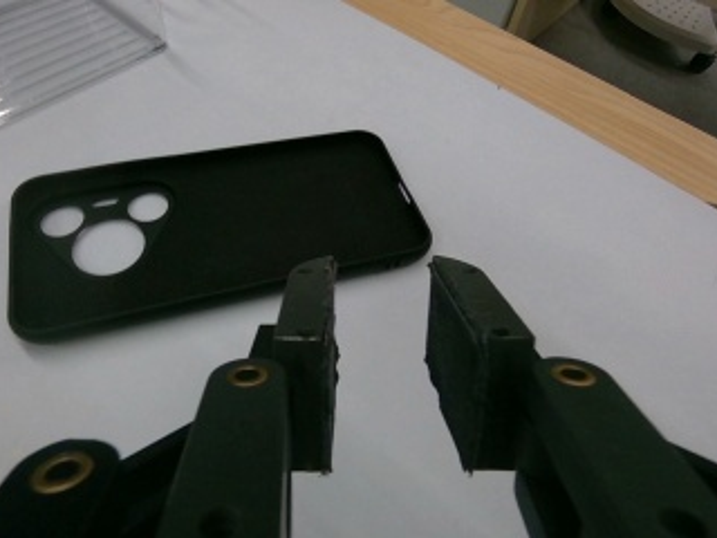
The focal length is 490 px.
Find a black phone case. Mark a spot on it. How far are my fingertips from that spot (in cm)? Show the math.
Where the fingertips would meet: at (380, 297), depth ~ 11.2 cm
Black phone case: at (278, 205), depth ~ 22.3 cm
Ahead = object depth - fingertip depth = 22.3 - 11.2 = 11.1 cm
Right of the fingertips ~ -3.7 cm
Down from the fingertips ~ -3.5 cm
Total distance = sqrt(ahead**2 + right**2 + down**2) = sqrt(11.1**2 + (-3.7)**2 + (-3.5)**2) = 12.2 cm
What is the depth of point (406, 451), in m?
0.17
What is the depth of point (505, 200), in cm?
23.9
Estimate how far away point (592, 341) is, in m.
0.20
